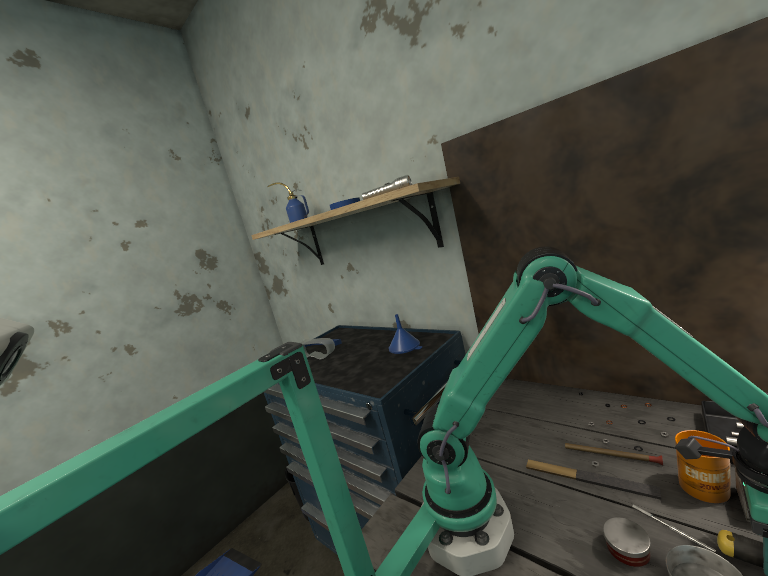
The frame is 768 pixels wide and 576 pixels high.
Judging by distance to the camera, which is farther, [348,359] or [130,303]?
[130,303]

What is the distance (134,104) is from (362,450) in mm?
1843

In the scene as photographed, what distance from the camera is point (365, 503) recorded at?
3.592 ft

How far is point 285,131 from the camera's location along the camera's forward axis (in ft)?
4.845

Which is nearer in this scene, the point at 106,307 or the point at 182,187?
the point at 106,307

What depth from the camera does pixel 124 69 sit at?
1.559 m

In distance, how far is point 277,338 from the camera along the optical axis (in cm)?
207.7

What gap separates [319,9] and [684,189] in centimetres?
124.0

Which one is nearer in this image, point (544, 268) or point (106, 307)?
point (544, 268)

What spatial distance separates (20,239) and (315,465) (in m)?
1.621

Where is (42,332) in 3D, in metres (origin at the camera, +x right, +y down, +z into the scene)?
(-1.347, 0.176, 1.324)

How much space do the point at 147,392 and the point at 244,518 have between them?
918 mm

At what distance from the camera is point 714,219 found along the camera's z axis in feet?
2.319

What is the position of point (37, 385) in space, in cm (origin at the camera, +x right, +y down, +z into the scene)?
(-135.0, 38.0, 130.7)

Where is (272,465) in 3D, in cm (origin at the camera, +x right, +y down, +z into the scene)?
(-67.0, 106.6, 201.6)

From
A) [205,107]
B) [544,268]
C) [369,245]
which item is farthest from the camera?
[205,107]

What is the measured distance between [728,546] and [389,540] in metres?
0.555

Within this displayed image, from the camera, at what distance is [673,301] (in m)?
0.794

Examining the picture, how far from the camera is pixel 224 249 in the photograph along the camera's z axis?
6.108 ft

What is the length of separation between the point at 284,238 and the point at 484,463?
54.15 inches

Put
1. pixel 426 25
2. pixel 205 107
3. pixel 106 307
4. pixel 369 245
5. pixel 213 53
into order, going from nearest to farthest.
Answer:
pixel 426 25 < pixel 369 245 < pixel 106 307 < pixel 213 53 < pixel 205 107

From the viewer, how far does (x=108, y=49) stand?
1.518m

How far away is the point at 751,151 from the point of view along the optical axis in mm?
646
